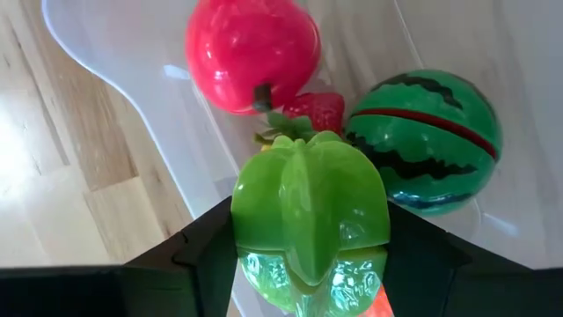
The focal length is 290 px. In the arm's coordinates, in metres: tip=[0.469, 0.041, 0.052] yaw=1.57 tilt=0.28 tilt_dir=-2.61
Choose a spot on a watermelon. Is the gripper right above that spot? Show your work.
Watermelon: pixel (424, 140)
Going straight down, the gripper lands at: (310, 210)
Gap right in the picture ≈ 0.044 m
Gap up in the picture ≈ 0.026 m
Picture right, in the arm's axes = (cos(yaw), sin(yaw)) = (cos(1.57), sin(1.57)) = (0.001, 1.000)
Picture up, in the arm's axes = (-sin(yaw), cos(yaw)) = (-1.000, 0.001)
Move = gap right * picture right + gap up * picture up = 0.044 * (0.001, 1.000) + 0.026 * (-1.000, 0.001) = (-0.026, 0.044) m
Target = tip + move = (0.469, 0.041) + (-0.026, 0.044) = (0.443, 0.085) m
Length of the move = sqrt((-0.026)^2 + 0.044^2) = 0.051 m
Lined up (within 0.02 m)? 0.051 >= 0.02, so no
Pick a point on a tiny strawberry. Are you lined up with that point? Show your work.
Tiny strawberry: pixel (316, 111)
Going straight down, the gripper lands at: (310, 210)
Gap right in the picture ≈ 0.001 m
Gap up in the picture ≈ 0.039 m
Picture right, in the arm's axes = (cos(yaw), sin(yaw)) = (cos(1.57), sin(1.57)) = (0.001, 1.000)
Picture up, in the arm's axes = (-sin(yaw), cos(yaw)) = (-1.000, 0.001)
Move = gap right * picture right + gap up * picture up = 0.001 * (0.001, 1.000) + 0.039 * (-1.000, 0.001) = (-0.039, 0.001) m
Target = tip + move = (0.469, 0.041) + (-0.039, 0.001) = (0.430, 0.042) m
Length of the move = sqrt((-0.039)^2 + 0.001^2) = 0.039 m
Lined up (within 0.02 m)? 0.039 >= 0.02, so no
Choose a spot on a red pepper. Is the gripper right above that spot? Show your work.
Red pepper: pixel (251, 52)
Going straight down, the gripper lands at: (310, 210)
Gap right in the picture ≈ -0.025 m
Gap up in the picture ≈ 0.062 m
Picture right, in the arm's axes = (cos(yaw), sin(yaw)) = (cos(1.57), sin(1.57)) = (0.001, 1.000)
Picture up, in the arm's axes = (-sin(yaw), cos(yaw)) = (-1.000, 0.001)
Move = gap right * picture right + gap up * picture up = -0.025 * (0.001, 1.000) + 0.062 * (-1.000, 0.001) = (-0.062, -0.025) m
Target = tip + move = (0.469, 0.041) + (-0.062, -0.025) = (0.407, 0.016) m
Length of the move = sqrt((-0.062)^2 + (-0.025)^2) = 0.067 m
Lined up (within 0.02 m)? 0.067 >= 0.02, so no
